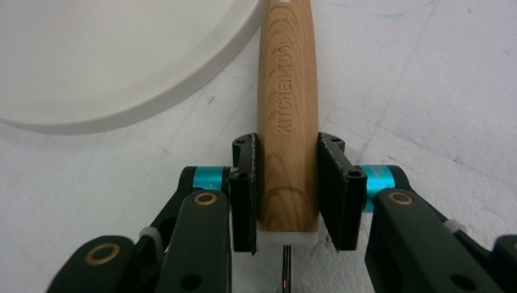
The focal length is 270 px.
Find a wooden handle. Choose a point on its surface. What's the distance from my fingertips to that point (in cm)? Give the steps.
Where the fingertips would meet: at (279, 161), depth ≈ 11.2 cm
Wooden handle: at (288, 87), depth ≈ 9.1 cm
Ahead = object depth - fingertip depth = 9.1 - 11.2 = -2.1 cm
Right of the fingertips ≈ 0.1 cm
Down from the fingertips ≈ -2.7 cm
Distance = √(ahead² + right² + down²) = √((-2.1)² + 0.1² + (-2.7)²) = 3.4 cm
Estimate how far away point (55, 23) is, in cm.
13.5
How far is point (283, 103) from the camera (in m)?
0.090
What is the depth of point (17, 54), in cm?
13.2
